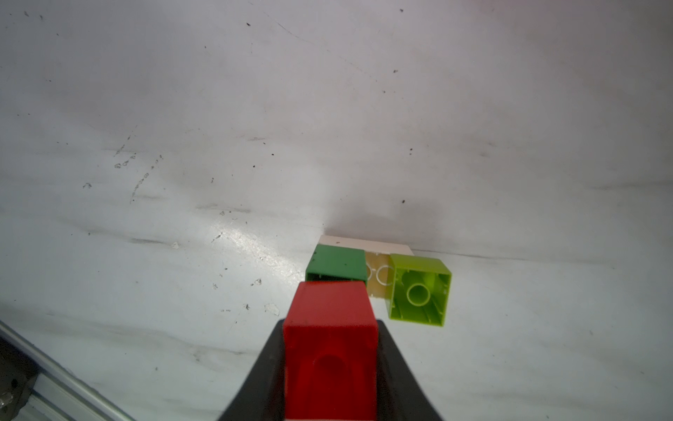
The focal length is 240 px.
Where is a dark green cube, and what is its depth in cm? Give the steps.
Location: (335, 264)
Edges: (309, 262), (366, 265)
Span in the image = sqrt((366 - 309)^2 + (265 - 262)^2) = 57 px
Real span: about 3.3 cm
Distance = focal length * real span / span in the image = 240 * 3.3 / 57 = 13.9 cm
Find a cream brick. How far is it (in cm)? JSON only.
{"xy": [349, 241], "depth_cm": 17.2}
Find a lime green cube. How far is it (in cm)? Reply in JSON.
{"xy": [421, 289], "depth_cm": 14.0}
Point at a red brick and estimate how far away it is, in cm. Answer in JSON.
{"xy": [329, 328], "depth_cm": 7.8}
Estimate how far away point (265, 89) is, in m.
0.167
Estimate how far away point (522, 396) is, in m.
0.182
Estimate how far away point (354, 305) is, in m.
0.092
